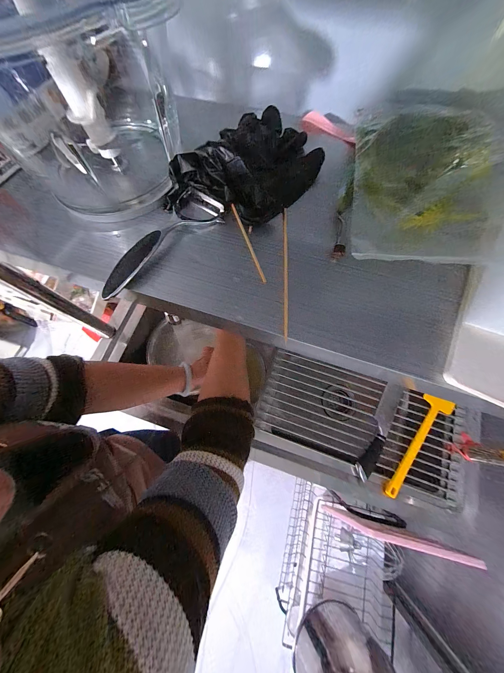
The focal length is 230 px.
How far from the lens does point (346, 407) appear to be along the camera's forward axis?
55.9 centimetres

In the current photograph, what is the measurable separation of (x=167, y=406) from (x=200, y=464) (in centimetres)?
32.2

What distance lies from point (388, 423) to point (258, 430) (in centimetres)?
30.4

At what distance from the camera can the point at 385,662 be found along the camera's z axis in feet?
1.673

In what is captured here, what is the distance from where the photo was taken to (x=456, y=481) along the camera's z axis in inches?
19.85

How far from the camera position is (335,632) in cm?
56.9

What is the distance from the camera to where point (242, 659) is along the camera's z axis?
88.1 centimetres

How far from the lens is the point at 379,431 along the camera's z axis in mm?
529

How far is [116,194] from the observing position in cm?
28.8

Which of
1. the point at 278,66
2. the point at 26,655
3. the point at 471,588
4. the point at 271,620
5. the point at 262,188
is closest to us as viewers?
the point at 26,655

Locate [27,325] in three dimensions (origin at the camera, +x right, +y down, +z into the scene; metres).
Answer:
(-1.275, -0.063, 1.305)

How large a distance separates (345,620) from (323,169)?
990mm

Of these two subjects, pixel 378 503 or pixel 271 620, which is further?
pixel 271 620

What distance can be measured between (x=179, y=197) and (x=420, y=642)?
1.140 meters

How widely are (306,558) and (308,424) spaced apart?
0.643m

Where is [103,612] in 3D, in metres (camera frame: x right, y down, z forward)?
(-0.097, 0.180, 0.150)

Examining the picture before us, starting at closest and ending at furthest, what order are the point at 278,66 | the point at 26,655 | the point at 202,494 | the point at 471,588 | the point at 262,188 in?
the point at 26,655
the point at 262,188
the point at 202,494
the point at 278,66
the point at 471,588

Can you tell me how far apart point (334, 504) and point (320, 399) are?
16.92 inches

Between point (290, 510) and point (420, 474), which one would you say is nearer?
point (420, 474)

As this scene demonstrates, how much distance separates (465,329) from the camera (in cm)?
18.1

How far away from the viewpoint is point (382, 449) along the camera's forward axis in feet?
1.727

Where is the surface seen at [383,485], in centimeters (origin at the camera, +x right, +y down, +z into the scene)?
(28.7, 32.6, 50.4)

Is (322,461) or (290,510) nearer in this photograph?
(322,461)
